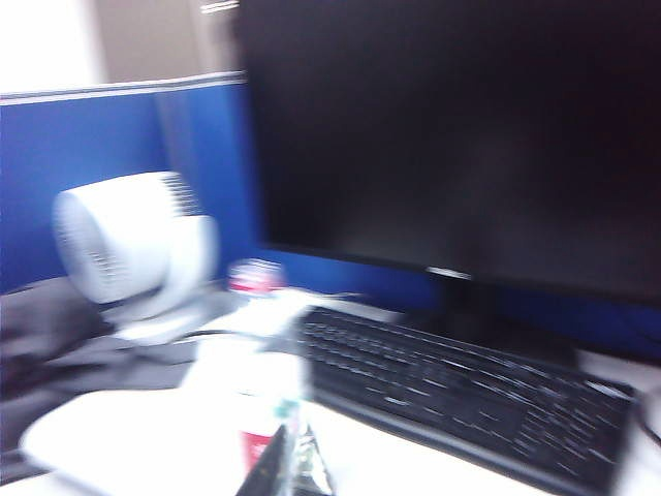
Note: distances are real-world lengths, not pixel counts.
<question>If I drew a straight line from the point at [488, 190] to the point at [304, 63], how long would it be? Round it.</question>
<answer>about 26cm</answer>
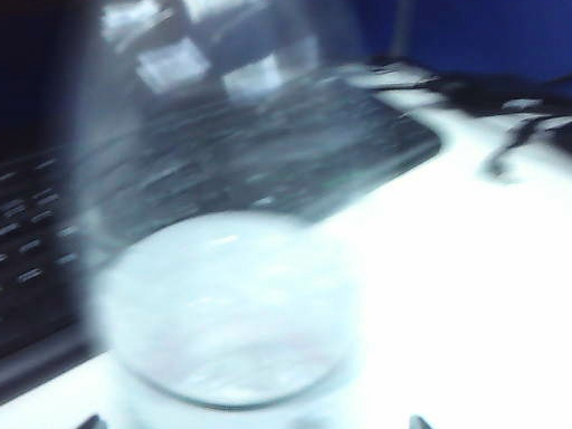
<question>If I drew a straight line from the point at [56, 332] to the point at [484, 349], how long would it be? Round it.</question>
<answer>about 22cm</answer>
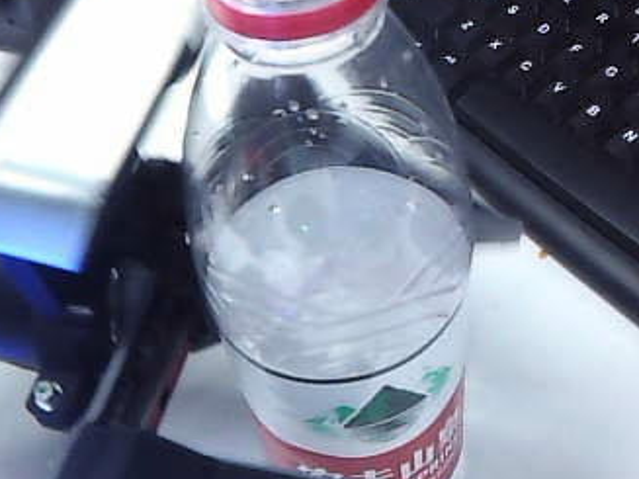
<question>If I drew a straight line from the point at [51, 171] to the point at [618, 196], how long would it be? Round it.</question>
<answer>about 25cm</answer>
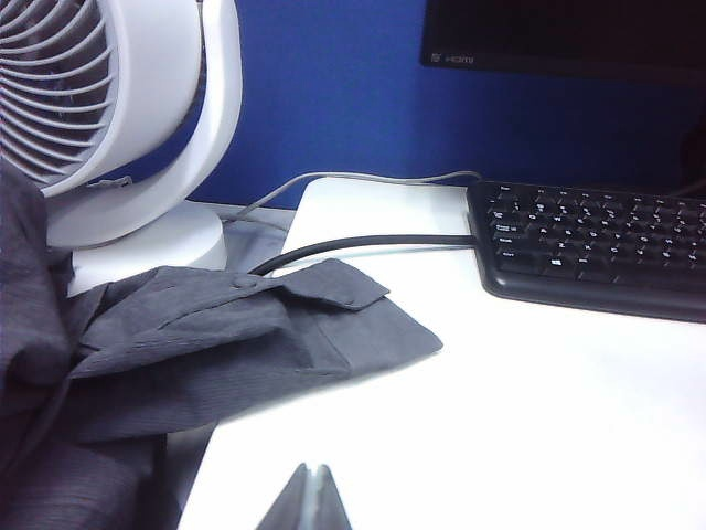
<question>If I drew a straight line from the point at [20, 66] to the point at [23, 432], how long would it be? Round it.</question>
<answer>about 20cm</answer>
